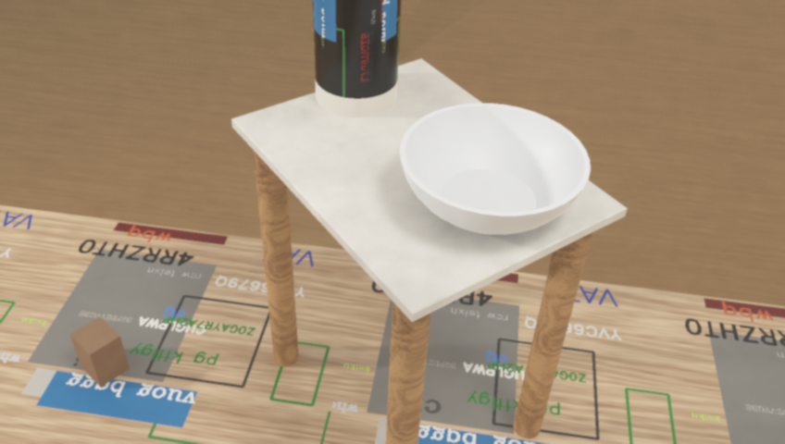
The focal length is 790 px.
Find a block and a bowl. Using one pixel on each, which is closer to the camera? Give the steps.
Block: pixel (100, 351), depth ≈ 64.3 cm
Bowl: pixel (493, 166), depth ≈ 50.2 cm
Depths: 50.2 < 64.3
Closer: bowl
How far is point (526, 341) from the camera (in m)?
0.72
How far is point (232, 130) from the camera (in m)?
2.29
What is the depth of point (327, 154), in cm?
51.5
